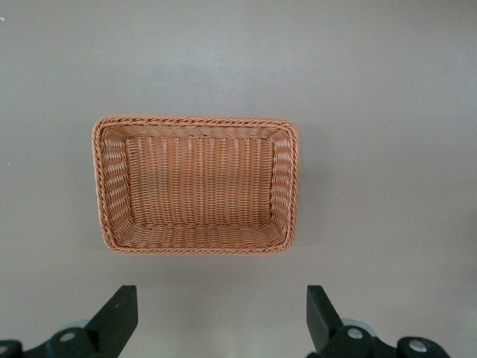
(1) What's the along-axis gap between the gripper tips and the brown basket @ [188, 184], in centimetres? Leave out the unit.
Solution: 39
